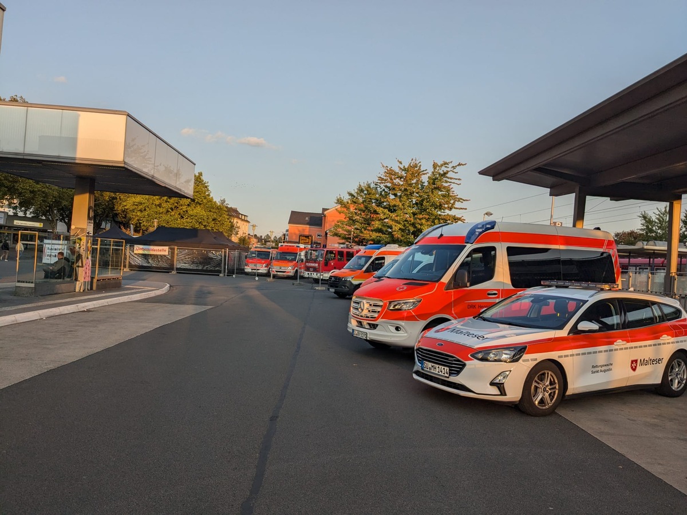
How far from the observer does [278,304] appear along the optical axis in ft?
65.2

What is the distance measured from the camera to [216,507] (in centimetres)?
362

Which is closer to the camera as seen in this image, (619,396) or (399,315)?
(619,396)

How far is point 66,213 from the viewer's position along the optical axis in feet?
189

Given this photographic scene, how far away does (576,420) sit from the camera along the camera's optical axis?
628 centimetres

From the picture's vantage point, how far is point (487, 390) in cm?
610

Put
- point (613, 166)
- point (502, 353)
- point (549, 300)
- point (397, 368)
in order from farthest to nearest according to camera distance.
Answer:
point (613, 166)
point (397, 368)
point (549, 300)
point (502, 353)

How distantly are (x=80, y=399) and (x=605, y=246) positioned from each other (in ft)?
35.1

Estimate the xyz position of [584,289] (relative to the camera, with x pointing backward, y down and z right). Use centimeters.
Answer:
(-766, 47, 349)

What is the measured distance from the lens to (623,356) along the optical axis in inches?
272

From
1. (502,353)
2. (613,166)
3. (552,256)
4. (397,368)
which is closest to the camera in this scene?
(502,353)

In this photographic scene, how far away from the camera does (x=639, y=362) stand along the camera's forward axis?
7.08 meters

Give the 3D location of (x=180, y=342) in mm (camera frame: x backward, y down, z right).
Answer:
(-10461, 1680, -3230)

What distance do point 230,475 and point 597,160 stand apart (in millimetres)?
16637

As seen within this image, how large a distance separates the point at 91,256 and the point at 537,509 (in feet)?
60.7

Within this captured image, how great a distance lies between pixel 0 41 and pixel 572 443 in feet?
42.7

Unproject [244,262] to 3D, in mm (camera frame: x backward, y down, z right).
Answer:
(-43750, 402, -8210)

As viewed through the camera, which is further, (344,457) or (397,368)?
(397,368)

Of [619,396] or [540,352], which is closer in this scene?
[540,352]

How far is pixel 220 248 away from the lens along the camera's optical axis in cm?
4216

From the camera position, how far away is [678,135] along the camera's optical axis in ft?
44.7

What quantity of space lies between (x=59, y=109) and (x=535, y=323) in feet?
50.9

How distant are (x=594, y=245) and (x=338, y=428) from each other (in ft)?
28.0
